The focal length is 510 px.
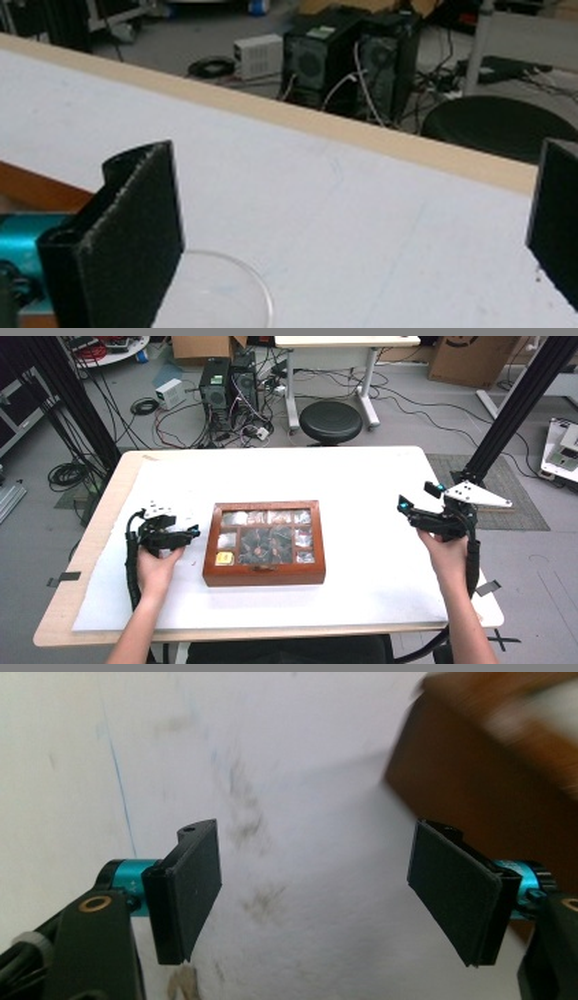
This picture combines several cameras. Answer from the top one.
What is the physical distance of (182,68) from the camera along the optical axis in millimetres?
2399

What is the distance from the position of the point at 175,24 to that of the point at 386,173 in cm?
269.6

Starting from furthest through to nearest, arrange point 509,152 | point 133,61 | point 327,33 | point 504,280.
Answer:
point 133,61 → point 327,33 → point 509,152 → point 504,280

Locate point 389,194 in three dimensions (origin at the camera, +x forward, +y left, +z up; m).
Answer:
(0.400, -0.080, -0.024)

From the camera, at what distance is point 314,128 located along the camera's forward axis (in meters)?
0.509

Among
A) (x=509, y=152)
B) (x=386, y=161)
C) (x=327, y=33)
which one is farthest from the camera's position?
(x=327, y=33)

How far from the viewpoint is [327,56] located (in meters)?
1.727

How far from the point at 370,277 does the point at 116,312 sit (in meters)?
0.262

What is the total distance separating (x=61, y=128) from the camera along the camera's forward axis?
49.1 centimetres

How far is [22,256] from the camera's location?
3.18 inches

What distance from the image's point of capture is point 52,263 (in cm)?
7.1

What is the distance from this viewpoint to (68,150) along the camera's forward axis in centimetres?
45.9

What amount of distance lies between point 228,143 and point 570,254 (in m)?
0.391

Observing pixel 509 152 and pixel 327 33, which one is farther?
pixel 327 33

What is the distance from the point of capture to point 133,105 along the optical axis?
0.531 metres

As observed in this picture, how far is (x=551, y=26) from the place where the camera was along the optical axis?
163.7 centimetres

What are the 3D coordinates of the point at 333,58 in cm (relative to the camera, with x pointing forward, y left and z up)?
(175.4, -15.4, 35.6)

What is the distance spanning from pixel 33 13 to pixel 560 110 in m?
2.053

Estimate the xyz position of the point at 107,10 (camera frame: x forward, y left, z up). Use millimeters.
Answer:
(2480, 850, 719)

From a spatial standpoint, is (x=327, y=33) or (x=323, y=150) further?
(x=327, y=33)

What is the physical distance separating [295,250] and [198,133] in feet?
0.601

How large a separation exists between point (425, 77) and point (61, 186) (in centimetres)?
209.2

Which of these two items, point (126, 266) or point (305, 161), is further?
point (305, 161)
